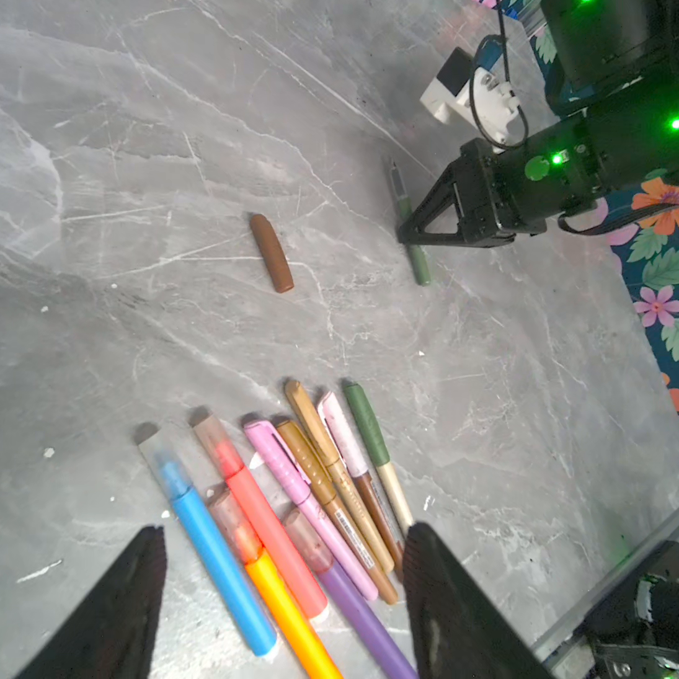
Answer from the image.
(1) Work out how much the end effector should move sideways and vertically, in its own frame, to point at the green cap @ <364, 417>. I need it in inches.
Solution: 2.3 inches right, then 4.6 inches down
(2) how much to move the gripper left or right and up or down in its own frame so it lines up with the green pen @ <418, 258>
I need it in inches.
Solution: 5.0 inches right, then 1.9 inches down
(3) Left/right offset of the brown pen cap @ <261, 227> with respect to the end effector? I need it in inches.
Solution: 0.7 inches left
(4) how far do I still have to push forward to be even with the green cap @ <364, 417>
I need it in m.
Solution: 0.181 meters
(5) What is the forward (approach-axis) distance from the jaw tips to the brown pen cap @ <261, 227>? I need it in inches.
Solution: 9.6 inches
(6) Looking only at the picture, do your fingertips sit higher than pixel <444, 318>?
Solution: no
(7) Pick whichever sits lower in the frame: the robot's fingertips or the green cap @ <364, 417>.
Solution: the robot's fingertips
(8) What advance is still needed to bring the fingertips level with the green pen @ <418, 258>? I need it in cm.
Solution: 31.2 centimeters
